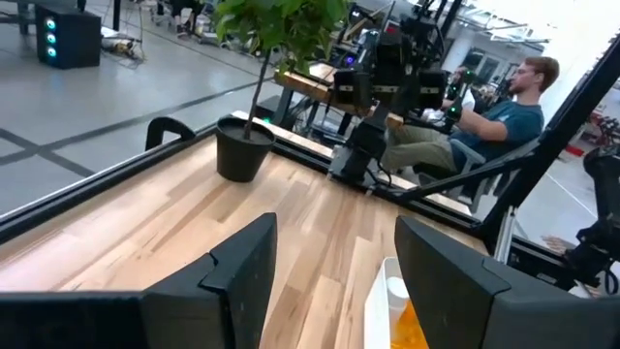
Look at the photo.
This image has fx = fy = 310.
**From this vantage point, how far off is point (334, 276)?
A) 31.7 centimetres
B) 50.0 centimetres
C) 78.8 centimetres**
B

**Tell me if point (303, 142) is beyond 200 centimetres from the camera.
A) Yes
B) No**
B

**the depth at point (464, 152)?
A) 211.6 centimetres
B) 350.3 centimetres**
A

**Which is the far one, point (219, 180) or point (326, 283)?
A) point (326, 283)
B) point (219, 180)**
B

